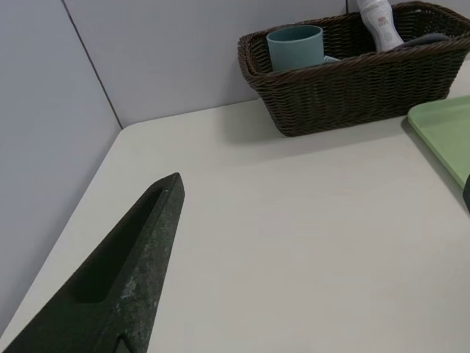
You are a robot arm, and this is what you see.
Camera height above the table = 246 millimeters.
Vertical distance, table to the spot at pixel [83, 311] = 193 millimeters.
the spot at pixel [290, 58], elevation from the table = 100 millimeters.
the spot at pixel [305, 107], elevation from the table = 46 millimeters.
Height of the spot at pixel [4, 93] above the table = 142 millimeters.
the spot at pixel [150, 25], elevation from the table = 141 millimeters.
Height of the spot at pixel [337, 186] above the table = 0 millimeters.
